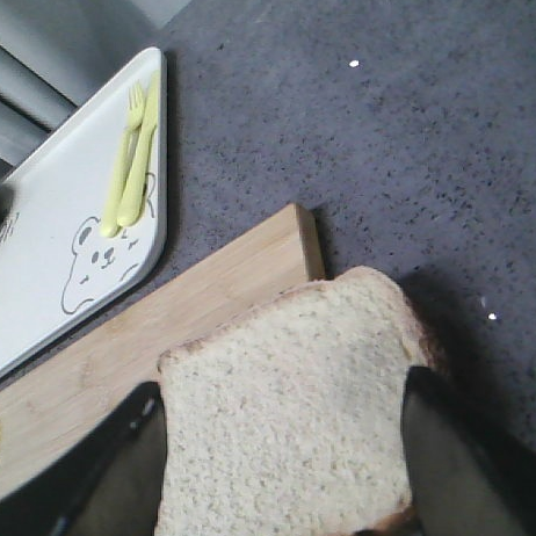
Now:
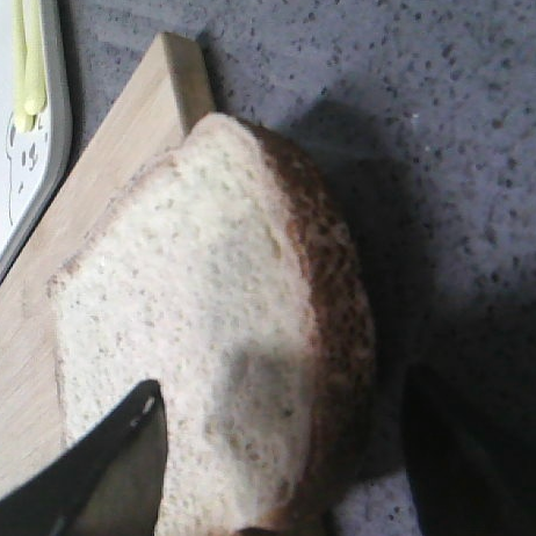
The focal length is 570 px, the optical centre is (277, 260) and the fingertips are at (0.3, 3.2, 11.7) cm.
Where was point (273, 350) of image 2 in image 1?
[400, 415]
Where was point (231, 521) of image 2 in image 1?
[349, 527]
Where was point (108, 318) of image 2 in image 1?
[232, 386]
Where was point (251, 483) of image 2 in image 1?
[370, 500]
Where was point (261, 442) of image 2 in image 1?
[382, 474]
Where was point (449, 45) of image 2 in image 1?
[511, 262]
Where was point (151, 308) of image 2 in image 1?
[282, 382]
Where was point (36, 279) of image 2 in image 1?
[108, 355]
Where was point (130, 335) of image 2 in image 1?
[257, 400]
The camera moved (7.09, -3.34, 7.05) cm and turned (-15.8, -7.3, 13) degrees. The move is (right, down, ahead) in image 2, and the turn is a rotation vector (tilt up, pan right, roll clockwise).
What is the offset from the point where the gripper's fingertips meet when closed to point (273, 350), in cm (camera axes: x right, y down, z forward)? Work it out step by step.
In image 1: (400, 415)
Lens distortion: small
Corrected for the turn = (400, 415) rotated by (15.8, 7.3, -13) degrees = (488, 218)
Disparity in x = 488 − 273 = 215 px
Pixels from centre = 488 − 277 = 211 px
Depth = (focal length × move right − pixels from centre × move ahead) / disparity = (570 × 7.09 − 211 × 7.05) / 215 = (4041.3 − 1487.55) / 215 = 2553.75 / 215 = 11.9 cm
Right of the camera = (x − centre x) × depth / focal length = (273 − 277) × 11.9 / 570 = -0.1 cm
Down from the camera = (y − centre y) × depth / focal length = (350 − 260) × 11.9 / 570 = 1.9 cm
Offset = (right, down, depth) − fingertips = (-0.1, 1.9, 11.9) − (0.3, 3.2, 11.7) = (-0.4, -1.3, 0.2) cm
Is that point where the fingertips would close? maybe
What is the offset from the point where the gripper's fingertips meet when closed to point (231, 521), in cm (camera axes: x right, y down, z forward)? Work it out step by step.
In image 1: (349, 527)
Lens distortion: small
Corrected for the turn = (349, 527) rotated by (15.8, 7.3, -13) degrees = (454, 330)
Disparity in x = 454 − 231 = 223 px
Pixels from centre = 454 − 277 = 177 px
Depth = (focal length × move right − pixels from centre × move ahead) / disparity = (570 × 7.09 − 177 × 7.05) / 223 = (4041.3 − 1247.85) / 223 = 2793.45 / 223 = 12.5 cm
Right of the camera = (x − centre x) × depth / focal length = (231 − 277) × 12.5 / 570 = -1.0 cm
Down from the camera = (y − centre y) × depth / focal length = (521 − 260) × 12.5 / 570 = 5.7 cm
Offset = (right, down, depth) − fingertips = (-1.0, 5.7, 12.5) − (0.3, 3.2, 11.7) = (-1.3, 2.5, 0.8) cm
Is that point where the fingertips would close? no
